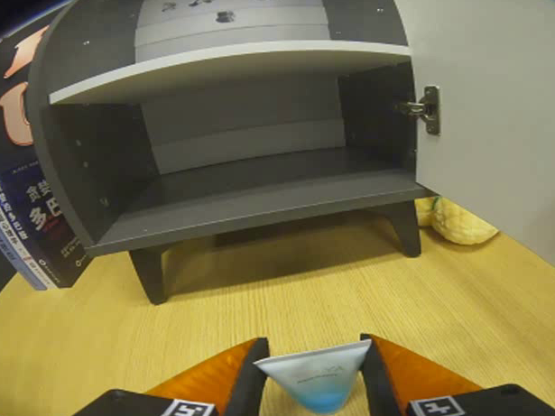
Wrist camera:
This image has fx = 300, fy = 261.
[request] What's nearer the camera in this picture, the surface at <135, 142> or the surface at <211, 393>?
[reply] the surface at <211, 393>
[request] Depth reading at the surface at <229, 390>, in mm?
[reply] 95 millimetres
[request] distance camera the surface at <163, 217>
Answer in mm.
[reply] 308 millimetres
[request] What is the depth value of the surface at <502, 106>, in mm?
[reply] 166 millimetres
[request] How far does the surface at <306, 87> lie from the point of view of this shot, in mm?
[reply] 479 millimetres
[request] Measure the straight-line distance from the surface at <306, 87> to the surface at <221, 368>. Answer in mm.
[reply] 495 millimetres
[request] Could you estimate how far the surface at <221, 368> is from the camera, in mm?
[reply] 113 millimetres
